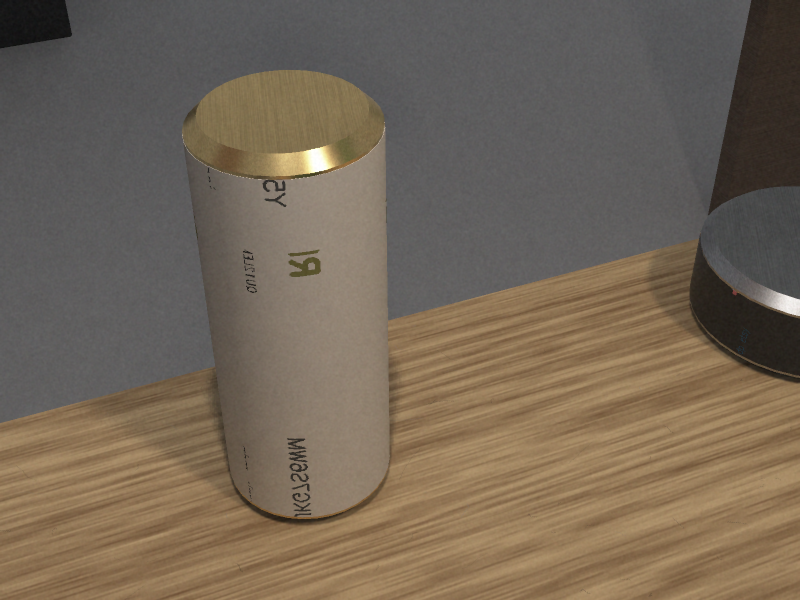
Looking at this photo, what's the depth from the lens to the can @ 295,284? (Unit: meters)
The camera is 0.3 metres from the can @ 295,284.

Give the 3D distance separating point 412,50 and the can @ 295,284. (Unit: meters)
About 1.9 metres.

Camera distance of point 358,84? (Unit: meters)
I'd estimate 2.0 metres.

